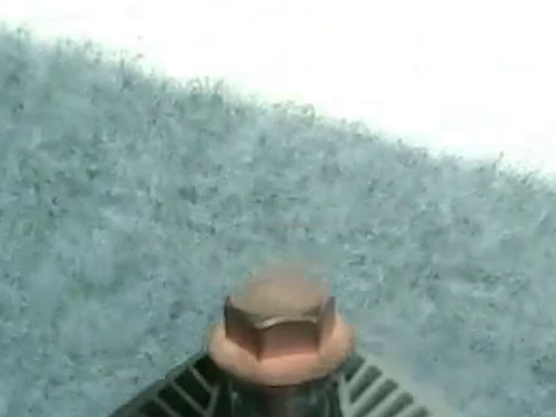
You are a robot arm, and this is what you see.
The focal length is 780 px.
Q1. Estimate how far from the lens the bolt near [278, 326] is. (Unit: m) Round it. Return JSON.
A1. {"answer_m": 0.11}

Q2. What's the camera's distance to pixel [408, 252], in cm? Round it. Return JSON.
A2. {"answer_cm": 17}

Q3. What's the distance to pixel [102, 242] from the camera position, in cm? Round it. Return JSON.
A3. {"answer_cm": 17}

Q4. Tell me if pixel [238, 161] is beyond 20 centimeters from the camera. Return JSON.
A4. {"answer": false}

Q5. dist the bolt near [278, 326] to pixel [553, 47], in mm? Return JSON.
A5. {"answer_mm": 90}

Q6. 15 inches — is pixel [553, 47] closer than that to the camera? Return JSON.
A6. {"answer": true}

